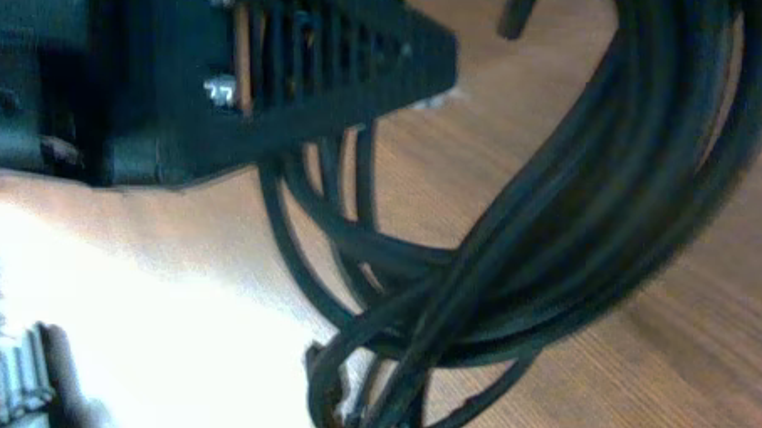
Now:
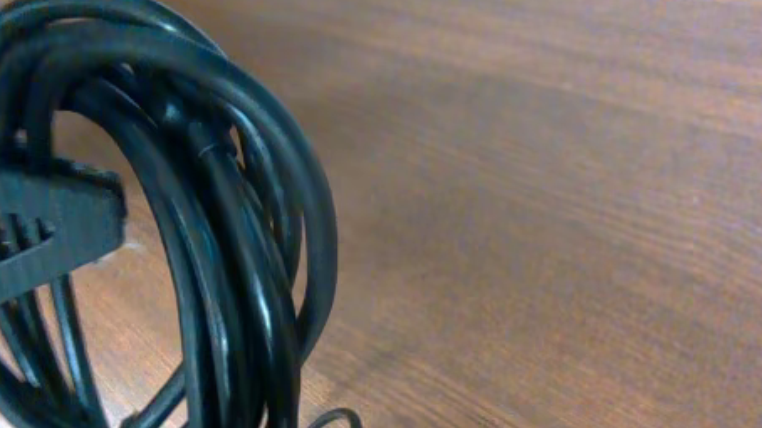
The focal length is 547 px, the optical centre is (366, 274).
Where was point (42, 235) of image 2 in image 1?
moved
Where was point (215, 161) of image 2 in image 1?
moved
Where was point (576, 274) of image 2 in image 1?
out of view
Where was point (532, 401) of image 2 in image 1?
out of view
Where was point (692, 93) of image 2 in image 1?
out of view
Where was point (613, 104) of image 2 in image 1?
out of view
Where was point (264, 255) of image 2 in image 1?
moved
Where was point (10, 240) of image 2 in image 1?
moved
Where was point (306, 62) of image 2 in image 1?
out of view
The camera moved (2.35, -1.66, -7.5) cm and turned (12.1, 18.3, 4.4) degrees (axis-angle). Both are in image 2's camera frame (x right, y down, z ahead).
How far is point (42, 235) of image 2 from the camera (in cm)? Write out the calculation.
In image 1: it moved, so can't triangulate
Depth ≈ 12.9 cm
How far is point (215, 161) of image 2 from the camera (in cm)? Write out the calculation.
In image 1: it moved, so can't triangulate
Depth ≈ 10.6 cm
